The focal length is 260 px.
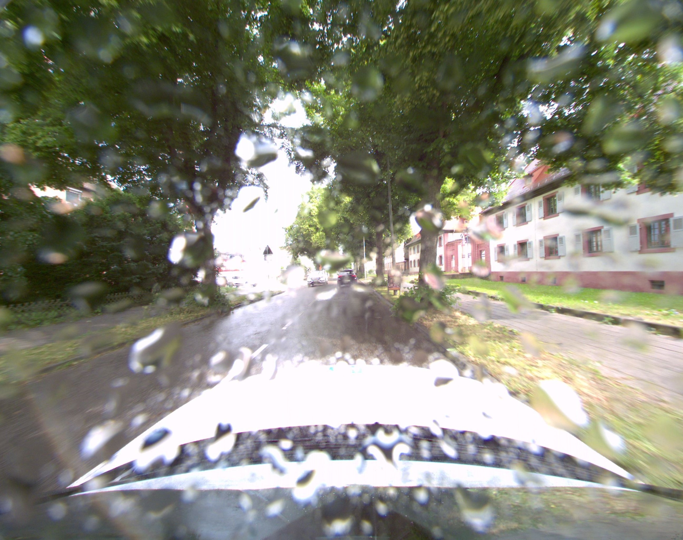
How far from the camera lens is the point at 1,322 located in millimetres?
7118

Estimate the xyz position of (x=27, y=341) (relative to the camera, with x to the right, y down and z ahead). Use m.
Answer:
(-7.54, 1.71, 6.05)

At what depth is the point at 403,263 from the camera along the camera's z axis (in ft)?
230

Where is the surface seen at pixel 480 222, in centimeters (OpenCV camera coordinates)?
(2076, -697, 3948)

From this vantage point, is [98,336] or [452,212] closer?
[98,336]

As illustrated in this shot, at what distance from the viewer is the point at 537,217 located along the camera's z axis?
65.6ft

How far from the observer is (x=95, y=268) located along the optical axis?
11484 mm

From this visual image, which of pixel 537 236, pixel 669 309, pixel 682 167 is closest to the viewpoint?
pixel 682 167

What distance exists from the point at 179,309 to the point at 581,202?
22651mm

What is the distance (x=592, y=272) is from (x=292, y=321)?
60.5 ft

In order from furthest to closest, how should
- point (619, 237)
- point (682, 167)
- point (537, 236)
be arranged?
point (537, 236), point (619, 237), point (682, 167)

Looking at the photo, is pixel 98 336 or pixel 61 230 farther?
pixel 61 230

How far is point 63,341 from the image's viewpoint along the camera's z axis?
19.0 feet

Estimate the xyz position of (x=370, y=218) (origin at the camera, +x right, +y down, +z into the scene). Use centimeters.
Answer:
(178, -362, 1888)

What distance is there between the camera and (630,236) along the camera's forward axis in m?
13.4

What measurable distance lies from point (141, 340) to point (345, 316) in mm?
5445

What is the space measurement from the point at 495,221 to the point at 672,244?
1439 centimetres

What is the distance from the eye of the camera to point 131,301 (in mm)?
11491

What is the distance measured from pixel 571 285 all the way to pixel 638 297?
265 inches

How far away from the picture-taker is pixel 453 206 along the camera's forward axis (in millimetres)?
13352

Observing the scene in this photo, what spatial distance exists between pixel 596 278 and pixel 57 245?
27701 millimetres

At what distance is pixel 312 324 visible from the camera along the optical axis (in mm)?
7301

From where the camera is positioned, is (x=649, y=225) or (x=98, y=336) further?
(x=649, y=225)
